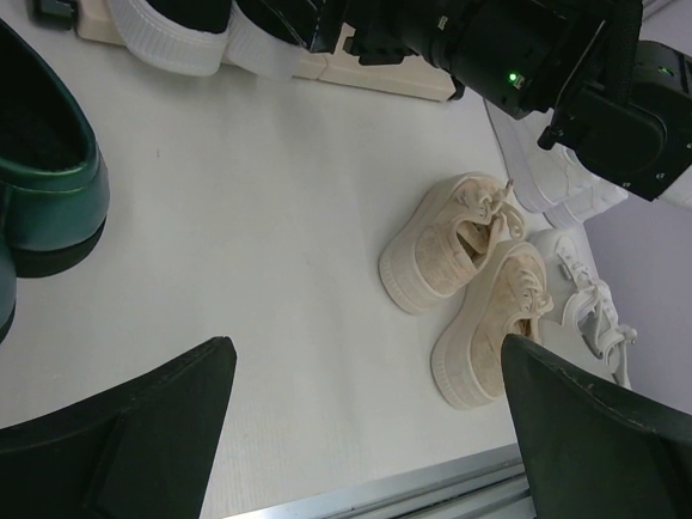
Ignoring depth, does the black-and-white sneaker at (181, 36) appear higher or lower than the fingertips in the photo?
higher
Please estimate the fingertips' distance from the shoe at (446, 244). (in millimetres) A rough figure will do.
305 millimeters
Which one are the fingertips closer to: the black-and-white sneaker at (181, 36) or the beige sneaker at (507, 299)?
the black-and-white sneaker
